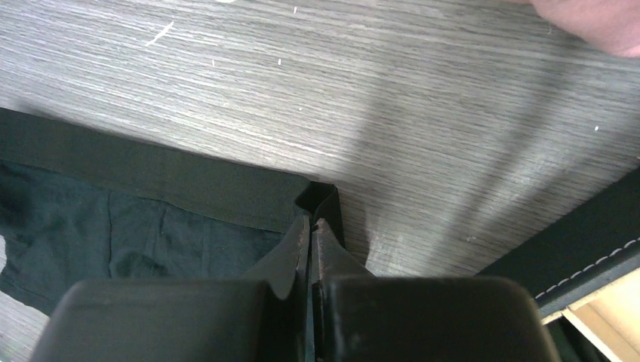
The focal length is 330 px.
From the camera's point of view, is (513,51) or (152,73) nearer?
(513,51)

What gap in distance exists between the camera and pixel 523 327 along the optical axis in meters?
0.031

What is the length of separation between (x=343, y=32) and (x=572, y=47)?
100 millimetres

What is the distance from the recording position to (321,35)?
0.168 meters

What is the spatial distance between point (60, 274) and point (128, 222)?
9.6 centimetres

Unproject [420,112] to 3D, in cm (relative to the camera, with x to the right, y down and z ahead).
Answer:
(5.1, -3.6, 16.1)

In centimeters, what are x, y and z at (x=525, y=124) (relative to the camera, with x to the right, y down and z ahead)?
(9.6, -2.7, 14.7)

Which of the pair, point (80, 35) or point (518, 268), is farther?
point (80, 35)

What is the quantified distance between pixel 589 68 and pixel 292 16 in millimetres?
138

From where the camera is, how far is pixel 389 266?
0.608 feet

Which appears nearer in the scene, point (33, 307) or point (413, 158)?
point (413, 158)

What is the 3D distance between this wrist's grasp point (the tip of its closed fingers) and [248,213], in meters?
0.066

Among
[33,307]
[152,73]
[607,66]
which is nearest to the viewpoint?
[607,66]

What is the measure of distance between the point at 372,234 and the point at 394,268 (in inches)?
0.89

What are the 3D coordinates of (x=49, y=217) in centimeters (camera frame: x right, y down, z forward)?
(-21.9, 2.7, 26.5)

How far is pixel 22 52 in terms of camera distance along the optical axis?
0.242 meters

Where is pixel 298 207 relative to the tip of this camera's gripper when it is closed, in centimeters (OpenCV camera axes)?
(-0.7, -0.6, 3.5)

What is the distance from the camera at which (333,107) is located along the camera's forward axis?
17.5 centimetres

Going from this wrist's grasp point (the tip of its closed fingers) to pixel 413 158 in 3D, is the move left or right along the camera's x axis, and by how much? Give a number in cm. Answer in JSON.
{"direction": "right", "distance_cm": 5.3}

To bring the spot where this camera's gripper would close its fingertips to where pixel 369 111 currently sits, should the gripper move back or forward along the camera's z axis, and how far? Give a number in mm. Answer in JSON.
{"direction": "forward", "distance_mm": 20}

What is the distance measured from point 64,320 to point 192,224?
19.7 cm

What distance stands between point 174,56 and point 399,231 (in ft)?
0.559

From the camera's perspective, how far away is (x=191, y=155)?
212 millimetres

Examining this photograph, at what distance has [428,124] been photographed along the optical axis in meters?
0.161

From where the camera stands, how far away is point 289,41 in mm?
174

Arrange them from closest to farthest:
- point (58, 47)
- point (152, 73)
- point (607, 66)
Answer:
point (607, 66) < point (152, 73) < point (58, 47)

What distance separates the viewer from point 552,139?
0.145 m
